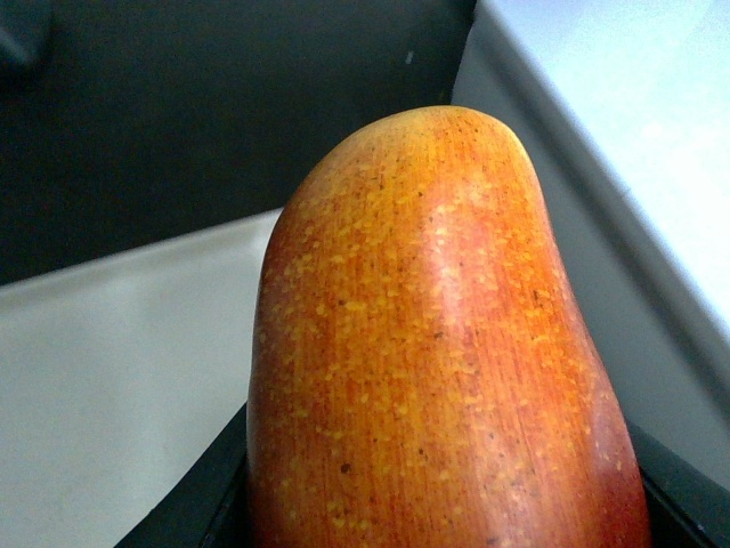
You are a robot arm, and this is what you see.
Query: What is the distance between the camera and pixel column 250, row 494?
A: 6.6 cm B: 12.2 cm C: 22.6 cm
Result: A: 6.6 cm
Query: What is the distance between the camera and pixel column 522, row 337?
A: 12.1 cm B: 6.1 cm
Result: B: 6.1 cm
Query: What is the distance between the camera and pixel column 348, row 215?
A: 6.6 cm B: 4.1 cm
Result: A: 6.6 cm
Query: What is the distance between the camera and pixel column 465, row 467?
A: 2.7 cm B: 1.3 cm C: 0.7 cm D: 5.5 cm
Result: D: 5.5 cm
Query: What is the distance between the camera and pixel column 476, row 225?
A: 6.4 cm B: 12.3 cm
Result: A: 6.4 cm
